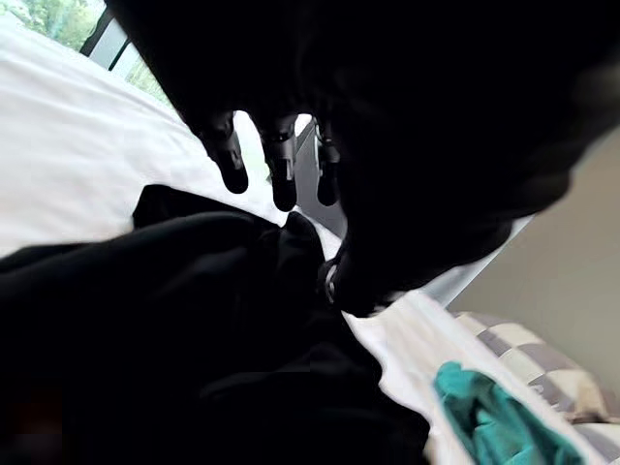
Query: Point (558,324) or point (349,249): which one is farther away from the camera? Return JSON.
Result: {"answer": "point (558,324)"}
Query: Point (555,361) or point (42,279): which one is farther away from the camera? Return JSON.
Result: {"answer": "point (555,361)"}
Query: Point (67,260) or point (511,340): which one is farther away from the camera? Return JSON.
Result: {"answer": "point (511,340)"}
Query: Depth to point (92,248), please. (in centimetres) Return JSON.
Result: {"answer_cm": 12.2}
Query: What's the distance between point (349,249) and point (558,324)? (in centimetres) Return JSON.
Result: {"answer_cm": 177.4}
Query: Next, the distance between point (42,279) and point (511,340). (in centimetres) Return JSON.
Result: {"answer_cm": 131.7}
